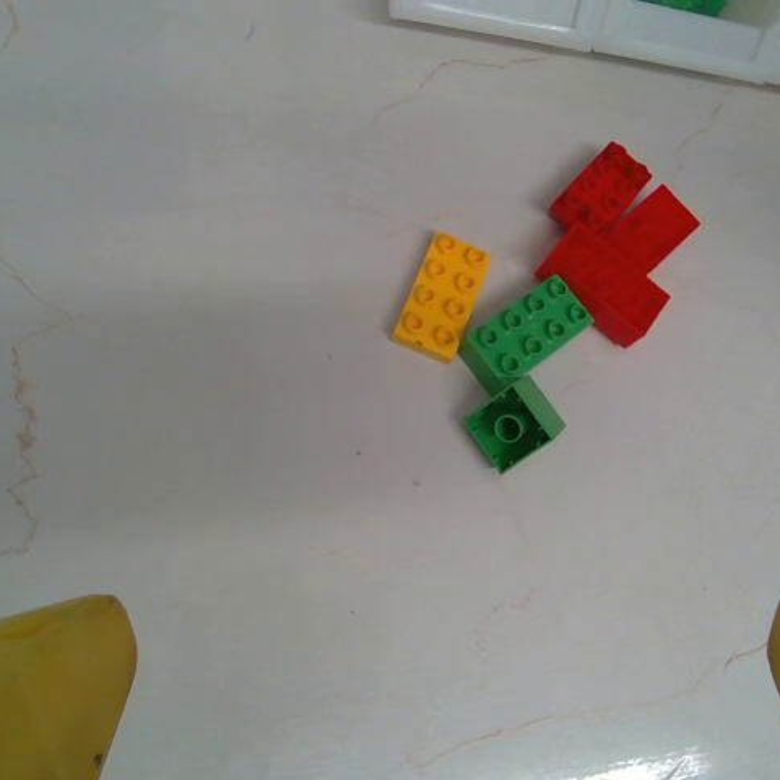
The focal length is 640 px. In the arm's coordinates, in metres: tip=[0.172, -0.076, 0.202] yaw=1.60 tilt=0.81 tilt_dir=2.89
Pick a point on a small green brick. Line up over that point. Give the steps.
Small green brick: at (512, 426)
Where the gripper would land: (326, 611)
Gap right in the image ≈ 0.081 m
Gap up in the image ≈ 0.082 m
Image right, in the arm's axes = (cos(yaw), sin(yaw)) = (cos(1.60), sin(1.60)) = (-0.029, 1.000)
Image up, in the arm's axes = (-sin(yaw), cos(yaw)) = (-1.000, -0.029)
Move = gap right × image right + gap up × image up = 0.081 × (-0.029, 1.000) + 0.082 × (-1.000, -0.029) = (-0.084, 0.079) m
Goal = tip + move = (0.172, -0.076) + (-0.084, 0.079) = (0.088, 0.003) m
Distance to move = √((-0.084)² + 0.079²) = 0.115 m
Lined up already (within 0.02 m)? 0.115 ≥ 0.02, so no
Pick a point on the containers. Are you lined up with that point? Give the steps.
Containers: at (699, 39)
Where the gripper would land: (326, 611)
Gap right in the image ≈ 0.200 m
Gap up in the image ≈ 0.318 m
Image right, in the arm's axes = (cos(yaw), sin(yaw)) = (cos(1.60), sin(1.60)) = (-0.029, 1.000)
Image up, in the arm's axes = (-sin(yaw), cos(yaw)) = (-1.000, -0.029)
Move = gap right × image right + gap up × image up = 0.200 × (-0.029, 1.000) + 0.318 × (-1.000, -0.029) = (-0.324, 0.191) m
Goal = tip + move = (0.172, -0.076) + (-0.324, 0.191) = (-0.152, 0.115) m
Distance to move = √((-0.324)² + 0.191²) = 0.376 m
Lined up (within 0.02 m)? 0.376 ≥ 0.02, so no
